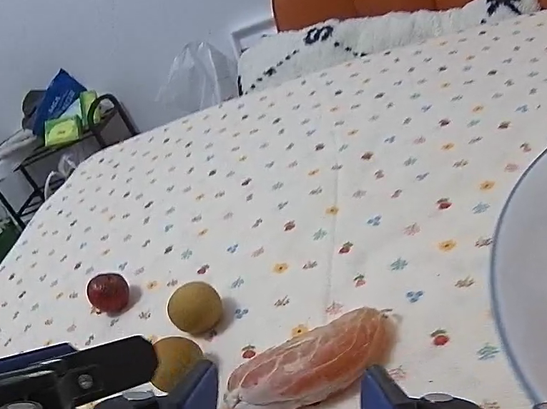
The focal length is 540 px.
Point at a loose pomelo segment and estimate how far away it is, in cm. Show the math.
Position in the image: (309, 362)
Opposite edges: (297, 336), (327, 399)
Size in the image = √((327 - 297)² + (399 - 336)²) = 70 px
Actual size ≈ 2.7 cm
Depth = focal length × actual size / size in the image = 540 × 2.7 / 70 = 20.8 cm
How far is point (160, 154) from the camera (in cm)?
47.8
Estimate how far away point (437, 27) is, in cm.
63.3
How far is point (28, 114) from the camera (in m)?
1.823
